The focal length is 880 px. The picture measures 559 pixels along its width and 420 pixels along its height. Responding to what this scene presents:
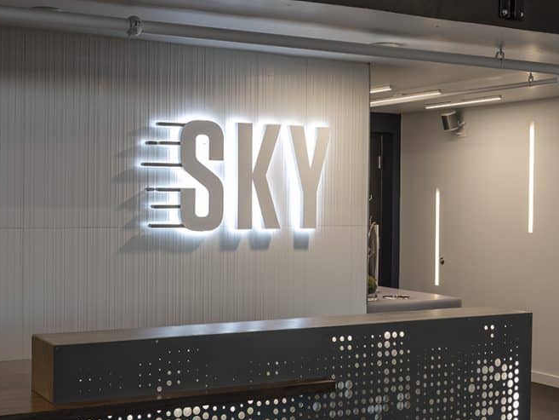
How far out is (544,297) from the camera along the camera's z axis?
8485 mm

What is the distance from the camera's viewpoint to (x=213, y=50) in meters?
5.84

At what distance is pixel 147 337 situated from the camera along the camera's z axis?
3429 millimetres

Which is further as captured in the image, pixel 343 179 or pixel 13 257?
pixel 343 179

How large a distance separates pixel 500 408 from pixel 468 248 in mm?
5127

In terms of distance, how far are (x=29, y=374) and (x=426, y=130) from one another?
7.09 m

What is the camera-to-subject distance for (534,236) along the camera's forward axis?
8.60 m

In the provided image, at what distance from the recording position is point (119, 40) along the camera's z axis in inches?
217

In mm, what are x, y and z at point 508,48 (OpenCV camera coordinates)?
(1531, -1075, 5876)

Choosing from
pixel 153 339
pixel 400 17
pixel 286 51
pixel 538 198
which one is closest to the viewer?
pixel 153 339

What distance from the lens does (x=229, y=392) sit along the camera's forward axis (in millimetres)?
3493

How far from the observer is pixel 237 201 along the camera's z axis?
19.3 ft

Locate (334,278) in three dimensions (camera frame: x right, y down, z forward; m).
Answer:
(0.40, 0.49, 6.34)

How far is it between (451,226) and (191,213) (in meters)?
4.70

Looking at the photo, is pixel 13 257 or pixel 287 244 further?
pixel 287 244

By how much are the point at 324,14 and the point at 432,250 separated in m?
5.62

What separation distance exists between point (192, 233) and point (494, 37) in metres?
2.28

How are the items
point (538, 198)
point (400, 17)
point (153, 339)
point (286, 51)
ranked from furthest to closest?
point (538, 198) > point (286, 51) > point (400, 17) > point (153, 339)

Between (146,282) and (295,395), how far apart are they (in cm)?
215

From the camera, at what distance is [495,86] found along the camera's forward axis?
293 inches

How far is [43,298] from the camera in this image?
5256 mm

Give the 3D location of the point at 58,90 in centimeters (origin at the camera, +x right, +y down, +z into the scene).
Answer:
(-133, -72, 530)
